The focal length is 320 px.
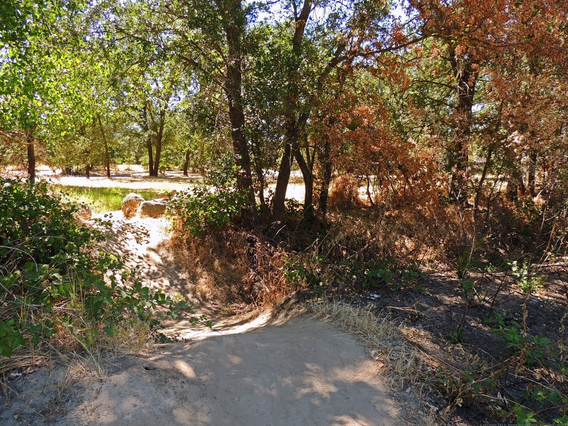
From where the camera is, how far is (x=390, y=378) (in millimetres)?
3010

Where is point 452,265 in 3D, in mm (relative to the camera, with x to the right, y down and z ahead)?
(3127, 975, 5968)

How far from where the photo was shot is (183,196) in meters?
7.92

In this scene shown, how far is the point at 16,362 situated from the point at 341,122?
6.15 meters

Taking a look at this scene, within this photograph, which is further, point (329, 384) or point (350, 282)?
point (350, 282)

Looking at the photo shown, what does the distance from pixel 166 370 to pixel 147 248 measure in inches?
204

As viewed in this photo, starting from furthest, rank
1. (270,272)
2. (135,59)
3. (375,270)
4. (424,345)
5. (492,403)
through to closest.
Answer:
(135,59) → (270,272) → (375,270) → (424,345) → (492,403)

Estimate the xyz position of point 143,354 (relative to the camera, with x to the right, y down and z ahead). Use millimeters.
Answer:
(-1317, 1322, 3023)

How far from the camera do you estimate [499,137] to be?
19.5 feet

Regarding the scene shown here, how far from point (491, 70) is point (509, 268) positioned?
379cm

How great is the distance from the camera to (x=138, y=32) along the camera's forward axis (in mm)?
6842

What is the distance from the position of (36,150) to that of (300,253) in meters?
11.7

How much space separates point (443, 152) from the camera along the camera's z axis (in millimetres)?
6677

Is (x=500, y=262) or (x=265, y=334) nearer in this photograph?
(x=265, y=334)

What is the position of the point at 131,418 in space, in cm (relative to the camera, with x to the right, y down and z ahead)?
(-107, 144, 227)

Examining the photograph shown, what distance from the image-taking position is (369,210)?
8395 millimetres

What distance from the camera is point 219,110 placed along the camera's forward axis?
279 inches

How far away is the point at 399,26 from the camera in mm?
6591

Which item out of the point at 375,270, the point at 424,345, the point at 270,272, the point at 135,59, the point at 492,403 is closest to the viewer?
the point at 492,403

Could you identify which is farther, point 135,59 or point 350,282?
point 135,59

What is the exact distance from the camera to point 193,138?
752 centimetres

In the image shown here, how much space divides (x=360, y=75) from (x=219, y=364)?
688 centimetres

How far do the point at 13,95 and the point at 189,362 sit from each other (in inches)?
292
